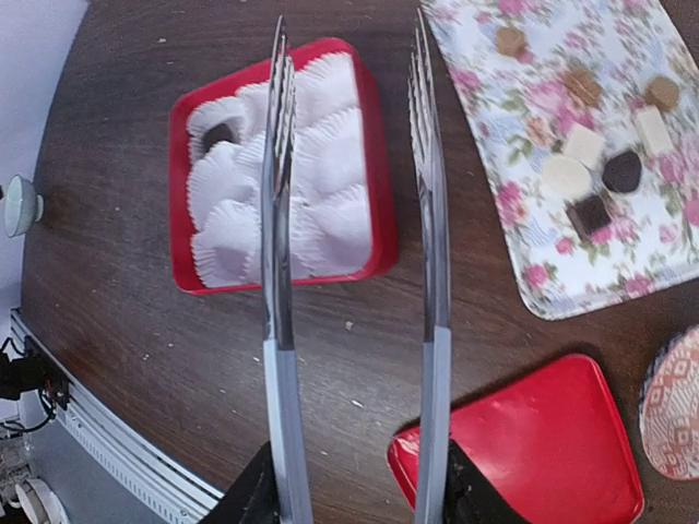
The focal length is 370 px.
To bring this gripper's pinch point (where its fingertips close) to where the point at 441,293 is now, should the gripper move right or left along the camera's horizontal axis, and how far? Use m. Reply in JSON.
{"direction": "right", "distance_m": 0.017}

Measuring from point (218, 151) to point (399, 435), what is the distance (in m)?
0.298

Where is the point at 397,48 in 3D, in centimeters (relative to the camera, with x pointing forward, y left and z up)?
(28.8, -3.7, 18.5)

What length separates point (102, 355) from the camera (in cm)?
42.7

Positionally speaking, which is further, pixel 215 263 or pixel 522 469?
pixel 215 263

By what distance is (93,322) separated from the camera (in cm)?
43.5

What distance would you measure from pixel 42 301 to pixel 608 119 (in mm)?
837

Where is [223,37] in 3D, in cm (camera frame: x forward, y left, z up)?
(35.7, 15.2, 25.6)

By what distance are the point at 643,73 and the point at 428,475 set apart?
1.076 ft

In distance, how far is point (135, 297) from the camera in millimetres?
395

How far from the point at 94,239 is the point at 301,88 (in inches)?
14.56

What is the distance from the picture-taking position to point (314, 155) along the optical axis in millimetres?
292

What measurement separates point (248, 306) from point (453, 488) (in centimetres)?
29.2

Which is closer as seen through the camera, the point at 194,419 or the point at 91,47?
the point at 194,419

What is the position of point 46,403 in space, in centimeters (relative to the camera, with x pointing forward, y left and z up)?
(49.4, 58.4, -27.3)

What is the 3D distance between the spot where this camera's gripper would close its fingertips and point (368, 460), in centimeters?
23.6

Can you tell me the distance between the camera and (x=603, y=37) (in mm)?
222

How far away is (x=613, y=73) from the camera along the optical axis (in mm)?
221

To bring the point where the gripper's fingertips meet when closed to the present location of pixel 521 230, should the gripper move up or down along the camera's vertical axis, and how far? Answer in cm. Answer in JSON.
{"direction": "up", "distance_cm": 7.5}

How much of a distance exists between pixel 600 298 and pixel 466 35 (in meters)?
0.234

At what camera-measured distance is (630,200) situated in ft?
0.728

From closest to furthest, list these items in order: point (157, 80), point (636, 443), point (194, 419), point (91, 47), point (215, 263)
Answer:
point (636, 443)
point (215, 263)
point (194, 419)
point (157, 80)
point (91, 47)

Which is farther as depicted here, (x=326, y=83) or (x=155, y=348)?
(x=155, y=348)

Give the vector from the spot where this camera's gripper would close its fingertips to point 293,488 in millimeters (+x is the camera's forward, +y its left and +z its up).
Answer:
(-25, 15, 6)

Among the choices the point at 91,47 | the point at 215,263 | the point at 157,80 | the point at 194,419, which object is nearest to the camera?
the point at 215,263

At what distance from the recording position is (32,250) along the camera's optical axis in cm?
52.4

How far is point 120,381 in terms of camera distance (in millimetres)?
412
